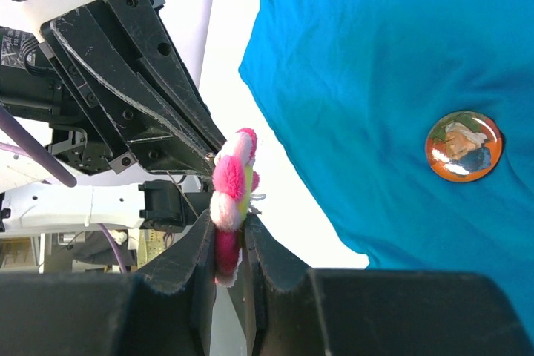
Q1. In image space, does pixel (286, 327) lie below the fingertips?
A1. yes

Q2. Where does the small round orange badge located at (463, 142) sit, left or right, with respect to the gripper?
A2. right

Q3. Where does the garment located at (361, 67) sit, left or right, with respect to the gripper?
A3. right

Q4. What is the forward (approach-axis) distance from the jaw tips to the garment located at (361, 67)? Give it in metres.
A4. roughly 0.168 metres

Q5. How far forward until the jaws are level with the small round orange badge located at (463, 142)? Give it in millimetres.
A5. roughly 57 millimetres

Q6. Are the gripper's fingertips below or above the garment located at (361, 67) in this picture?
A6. below

